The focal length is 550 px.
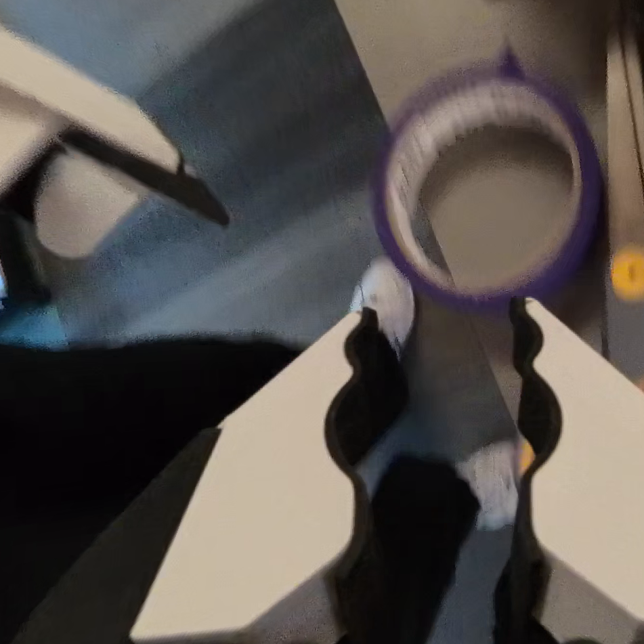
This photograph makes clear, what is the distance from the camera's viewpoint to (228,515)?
81mm

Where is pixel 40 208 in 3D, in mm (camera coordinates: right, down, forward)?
(-115, -47, 276)

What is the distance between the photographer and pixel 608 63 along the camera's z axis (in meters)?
0.205

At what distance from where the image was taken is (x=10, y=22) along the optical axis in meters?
1.580

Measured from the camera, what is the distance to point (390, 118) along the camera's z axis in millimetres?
265

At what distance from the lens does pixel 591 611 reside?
0.058 meters

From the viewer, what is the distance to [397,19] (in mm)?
264

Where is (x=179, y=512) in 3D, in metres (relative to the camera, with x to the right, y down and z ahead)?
(-0.019, 0.027, 0.083)

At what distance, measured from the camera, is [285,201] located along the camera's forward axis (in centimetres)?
114.6

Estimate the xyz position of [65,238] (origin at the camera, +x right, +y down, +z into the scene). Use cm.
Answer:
(-10.7, -3.5, 27.8)

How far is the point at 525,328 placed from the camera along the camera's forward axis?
11.4cm

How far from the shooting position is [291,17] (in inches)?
45.36

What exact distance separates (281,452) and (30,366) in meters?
0.314
